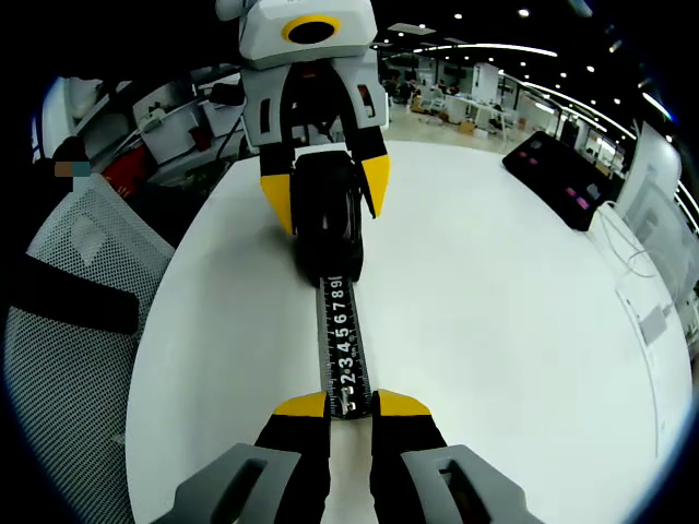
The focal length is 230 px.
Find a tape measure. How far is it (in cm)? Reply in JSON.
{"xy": [347, 388], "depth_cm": 11.6}
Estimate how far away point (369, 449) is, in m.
0.104
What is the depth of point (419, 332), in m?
0.151
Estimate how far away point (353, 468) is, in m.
0.096
